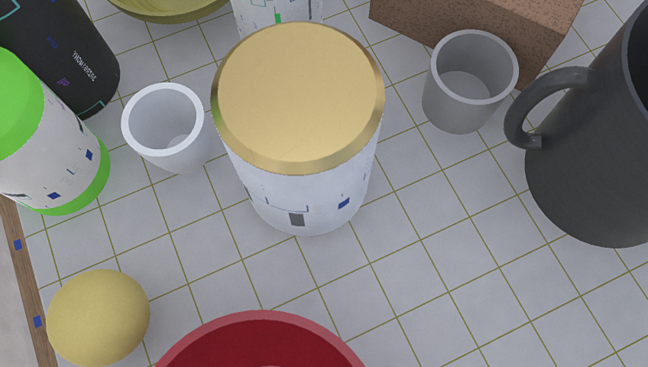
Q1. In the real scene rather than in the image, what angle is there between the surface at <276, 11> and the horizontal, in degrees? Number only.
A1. 90

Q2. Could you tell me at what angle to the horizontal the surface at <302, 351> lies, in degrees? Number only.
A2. 63

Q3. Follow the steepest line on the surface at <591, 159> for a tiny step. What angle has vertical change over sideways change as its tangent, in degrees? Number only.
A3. 89

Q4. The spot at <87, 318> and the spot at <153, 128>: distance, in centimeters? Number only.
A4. 12

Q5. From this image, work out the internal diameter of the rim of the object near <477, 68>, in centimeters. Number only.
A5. 4

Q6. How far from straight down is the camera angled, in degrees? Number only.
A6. 20

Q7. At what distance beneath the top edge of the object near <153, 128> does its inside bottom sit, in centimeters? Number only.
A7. 4

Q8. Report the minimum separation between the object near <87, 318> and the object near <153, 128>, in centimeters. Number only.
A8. 6

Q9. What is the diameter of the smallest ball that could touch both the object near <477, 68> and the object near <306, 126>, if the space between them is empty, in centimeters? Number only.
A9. 5

